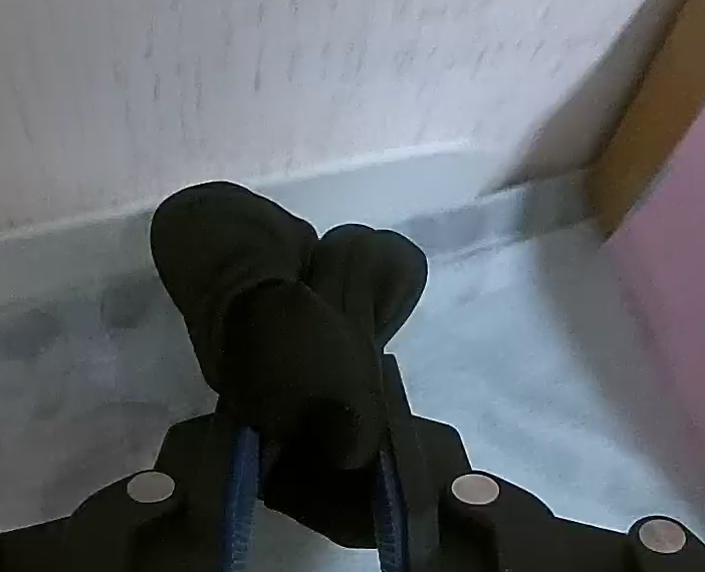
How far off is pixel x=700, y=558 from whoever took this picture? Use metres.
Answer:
about 0.062 metres
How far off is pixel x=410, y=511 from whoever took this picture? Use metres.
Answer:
about 0.076 metres
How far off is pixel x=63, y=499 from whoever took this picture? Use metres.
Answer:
about 0.133 metres
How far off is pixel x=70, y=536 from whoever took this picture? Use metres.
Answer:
about 0.064 metres
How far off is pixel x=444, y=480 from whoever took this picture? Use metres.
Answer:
about 0.083 metres
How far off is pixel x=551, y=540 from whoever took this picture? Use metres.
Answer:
about 0.067 metres
